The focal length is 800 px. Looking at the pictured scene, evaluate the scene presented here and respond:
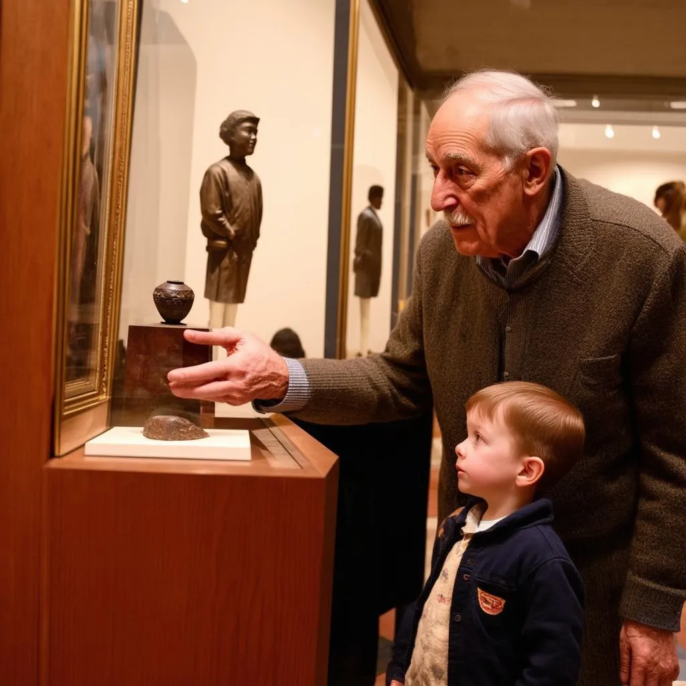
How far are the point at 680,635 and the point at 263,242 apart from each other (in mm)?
2088

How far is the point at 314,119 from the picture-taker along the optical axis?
11.5ft

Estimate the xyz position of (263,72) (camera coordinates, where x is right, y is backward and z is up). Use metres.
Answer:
(-0.31, -3.17, 1.07)

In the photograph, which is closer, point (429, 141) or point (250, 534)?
point (250, 534)

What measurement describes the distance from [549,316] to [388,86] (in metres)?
2.40

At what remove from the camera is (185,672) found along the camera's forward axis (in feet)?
4.38

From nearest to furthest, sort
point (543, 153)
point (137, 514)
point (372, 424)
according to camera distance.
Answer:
point (137, 514), point (543, 153), point (372, 424)

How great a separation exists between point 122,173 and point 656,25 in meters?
2.17

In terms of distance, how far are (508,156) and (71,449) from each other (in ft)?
3.19

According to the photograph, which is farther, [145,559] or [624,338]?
[624,338]

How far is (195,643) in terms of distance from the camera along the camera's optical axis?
133 cm

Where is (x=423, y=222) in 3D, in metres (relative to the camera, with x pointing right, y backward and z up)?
(0.40, -3.98, 0.60)

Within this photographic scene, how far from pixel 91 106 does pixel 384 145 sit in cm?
278

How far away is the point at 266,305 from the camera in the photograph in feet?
10.4

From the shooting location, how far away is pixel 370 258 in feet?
13.7

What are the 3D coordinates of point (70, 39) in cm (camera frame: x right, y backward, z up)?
(-44, -128, 48)

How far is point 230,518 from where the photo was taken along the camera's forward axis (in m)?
1.32

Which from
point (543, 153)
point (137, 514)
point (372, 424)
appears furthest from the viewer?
point (372, 424)

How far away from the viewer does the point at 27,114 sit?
4.21ft

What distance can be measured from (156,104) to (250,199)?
891 mm

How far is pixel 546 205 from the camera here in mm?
1667

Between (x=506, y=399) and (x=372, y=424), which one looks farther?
(x=372, y=424)

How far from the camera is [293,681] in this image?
134 centimetres
